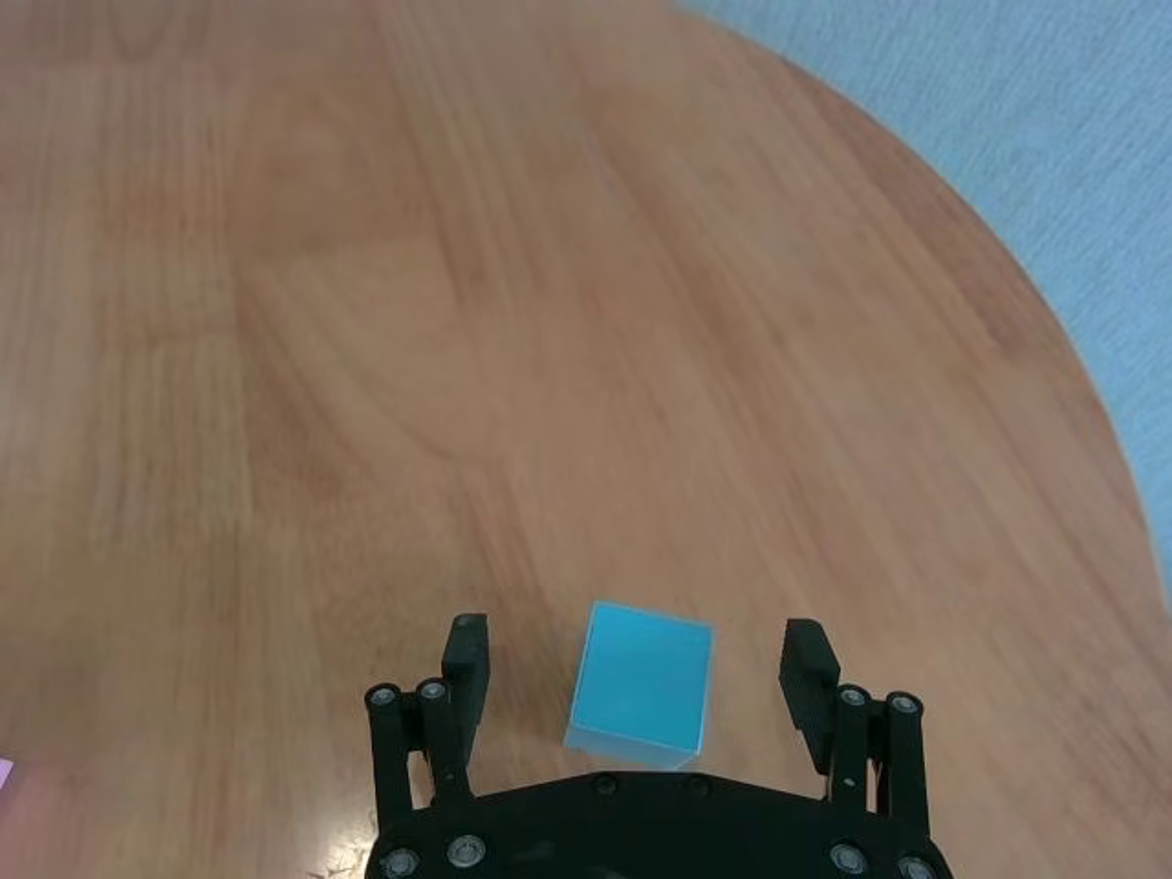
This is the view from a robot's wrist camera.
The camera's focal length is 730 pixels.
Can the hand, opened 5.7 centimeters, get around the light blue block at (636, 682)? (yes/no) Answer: yes
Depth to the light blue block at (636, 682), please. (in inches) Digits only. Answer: 6.6
